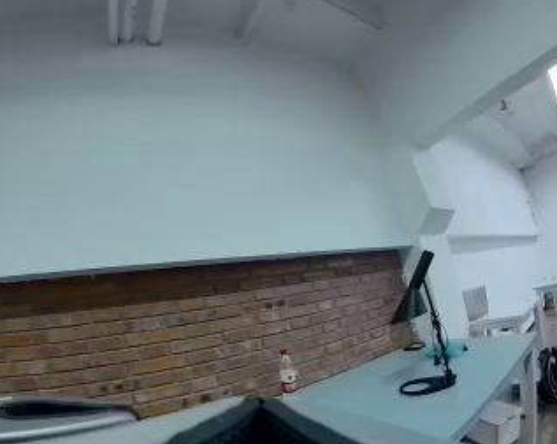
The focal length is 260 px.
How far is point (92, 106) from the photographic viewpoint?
1070 mm

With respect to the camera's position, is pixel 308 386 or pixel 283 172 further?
pixel 283 172

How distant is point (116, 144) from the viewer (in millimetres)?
1057

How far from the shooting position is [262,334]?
116.3 centimetres

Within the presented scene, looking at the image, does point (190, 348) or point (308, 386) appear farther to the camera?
point (308, 386)

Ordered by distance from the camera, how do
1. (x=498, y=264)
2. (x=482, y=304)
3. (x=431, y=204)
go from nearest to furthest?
1. (x=431, y=204)
2. (x=482, y=304)
3. (x=498, y=264)

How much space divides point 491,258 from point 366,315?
2.425 m

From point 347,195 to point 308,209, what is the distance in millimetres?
336

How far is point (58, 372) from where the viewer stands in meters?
0.703

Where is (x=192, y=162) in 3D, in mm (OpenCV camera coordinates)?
(-391, -283, 1194)

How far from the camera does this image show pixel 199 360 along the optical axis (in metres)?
0.982

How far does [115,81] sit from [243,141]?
0.737 metres

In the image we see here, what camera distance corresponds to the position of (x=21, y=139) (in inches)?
33.63

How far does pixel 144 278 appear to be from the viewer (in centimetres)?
101.4

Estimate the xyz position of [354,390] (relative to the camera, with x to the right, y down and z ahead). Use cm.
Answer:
(34.1, 71.3, 98.5)

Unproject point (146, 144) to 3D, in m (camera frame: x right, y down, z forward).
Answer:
(-0.585, -0.365, 1.123)

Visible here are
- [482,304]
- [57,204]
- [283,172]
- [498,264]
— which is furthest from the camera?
[498,264]

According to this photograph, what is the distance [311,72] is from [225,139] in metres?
1.126

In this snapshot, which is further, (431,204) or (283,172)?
(431,204)

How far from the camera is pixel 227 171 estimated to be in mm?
1265

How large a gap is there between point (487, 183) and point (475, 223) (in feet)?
3.912

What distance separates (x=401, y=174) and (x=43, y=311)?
2200 millimetres

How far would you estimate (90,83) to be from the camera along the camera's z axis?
110.9 cm
